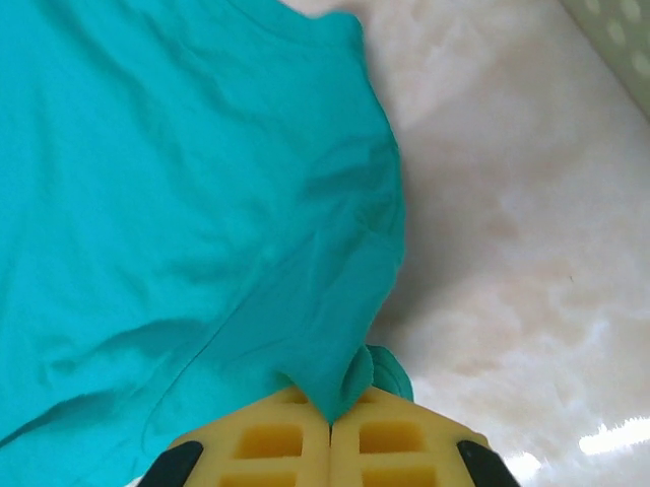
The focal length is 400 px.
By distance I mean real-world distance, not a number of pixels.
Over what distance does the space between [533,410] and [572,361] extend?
2.6cm

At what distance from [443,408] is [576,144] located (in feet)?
0.419

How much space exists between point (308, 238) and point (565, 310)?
115 mm

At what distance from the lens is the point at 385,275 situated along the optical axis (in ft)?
0.549

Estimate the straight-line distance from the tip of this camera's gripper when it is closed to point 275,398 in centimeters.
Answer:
1.8

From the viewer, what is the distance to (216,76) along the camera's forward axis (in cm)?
21.6

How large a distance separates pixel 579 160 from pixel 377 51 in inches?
4.14

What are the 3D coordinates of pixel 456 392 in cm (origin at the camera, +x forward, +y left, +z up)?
(17.9, -5.9, -6.5)

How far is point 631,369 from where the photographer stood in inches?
6.14

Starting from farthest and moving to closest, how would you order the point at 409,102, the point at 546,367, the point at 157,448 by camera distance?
the point at 157,448, the point at 409,102, the point at 546,367

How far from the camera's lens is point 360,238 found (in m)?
0.175

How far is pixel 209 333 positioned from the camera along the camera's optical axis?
8.21 inches

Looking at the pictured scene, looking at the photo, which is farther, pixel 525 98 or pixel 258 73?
pixel 258 73

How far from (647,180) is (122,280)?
0.260m

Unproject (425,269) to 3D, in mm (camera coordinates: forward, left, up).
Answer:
(186, -46, -10)

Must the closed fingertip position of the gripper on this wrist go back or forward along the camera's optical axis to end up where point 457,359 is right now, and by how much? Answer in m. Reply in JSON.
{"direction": "forward", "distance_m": 0.086}

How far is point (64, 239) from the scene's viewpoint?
0.802ft

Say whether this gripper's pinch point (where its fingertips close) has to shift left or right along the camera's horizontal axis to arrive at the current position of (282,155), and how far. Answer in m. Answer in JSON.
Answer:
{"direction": "left", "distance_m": 0.022}

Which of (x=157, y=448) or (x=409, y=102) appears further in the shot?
(x=157, y=448)

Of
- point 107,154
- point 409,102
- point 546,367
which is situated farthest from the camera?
point 107,154

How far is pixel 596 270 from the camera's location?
0.528 ft

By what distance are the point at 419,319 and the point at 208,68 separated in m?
0.173

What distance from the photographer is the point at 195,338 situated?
0.212 m

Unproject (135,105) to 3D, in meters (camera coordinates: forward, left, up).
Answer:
(0.228, 0.109, 0.082)

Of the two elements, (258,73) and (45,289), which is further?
(45,289)

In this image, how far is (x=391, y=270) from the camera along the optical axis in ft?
0.558

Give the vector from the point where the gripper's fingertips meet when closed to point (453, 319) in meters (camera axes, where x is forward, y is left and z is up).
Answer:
(0.087, -0.057, 0.003)
